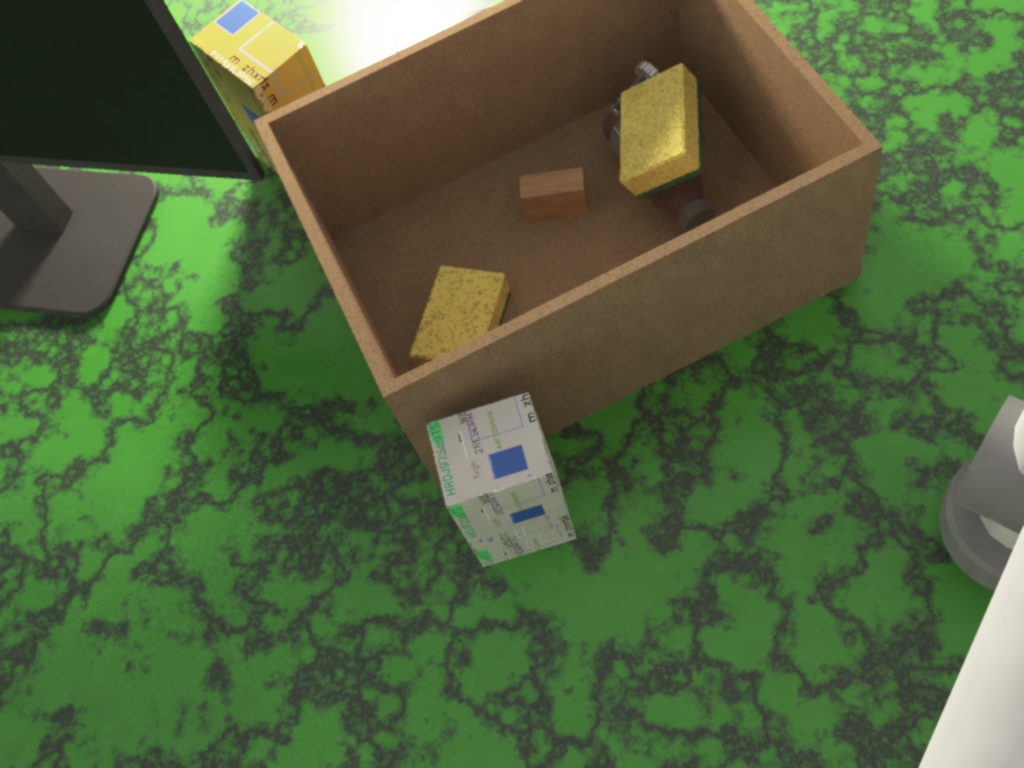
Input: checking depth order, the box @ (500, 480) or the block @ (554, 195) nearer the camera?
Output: The box.
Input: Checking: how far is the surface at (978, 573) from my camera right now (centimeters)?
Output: 79.0 cm.
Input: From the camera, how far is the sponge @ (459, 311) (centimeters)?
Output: 95.7 cm.
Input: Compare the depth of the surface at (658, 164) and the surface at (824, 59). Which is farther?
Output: The surface at (824, 59).
